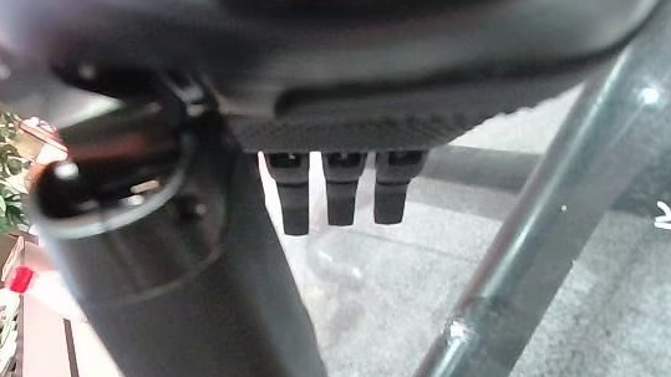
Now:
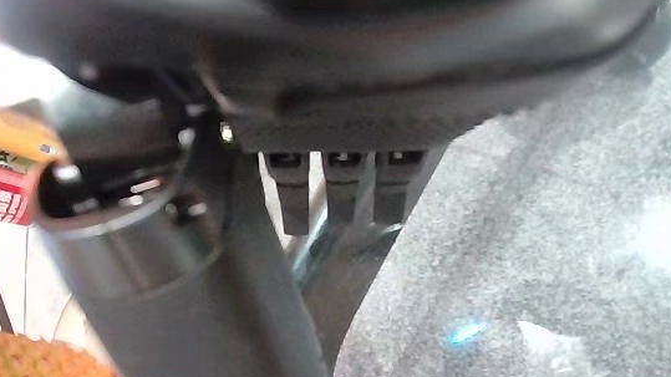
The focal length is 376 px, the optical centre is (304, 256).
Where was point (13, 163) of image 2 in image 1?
hidden
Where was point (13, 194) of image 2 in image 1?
hidden
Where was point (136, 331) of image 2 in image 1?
on the gripper
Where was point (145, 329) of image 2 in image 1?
on the gripper
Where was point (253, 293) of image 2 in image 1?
on the gripper
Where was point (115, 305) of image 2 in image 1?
on the gripper
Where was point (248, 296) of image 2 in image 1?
on the gripper
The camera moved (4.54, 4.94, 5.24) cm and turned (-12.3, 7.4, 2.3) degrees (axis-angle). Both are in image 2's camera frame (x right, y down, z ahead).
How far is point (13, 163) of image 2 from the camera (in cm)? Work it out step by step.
Match in image 1: hidden, so can't triangulate
Depth by eye ≈ 38.0 cm
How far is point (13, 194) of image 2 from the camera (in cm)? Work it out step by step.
Match in image 1: hidden, so can't triangulate
Depth by eye ≈ 38.6 cm
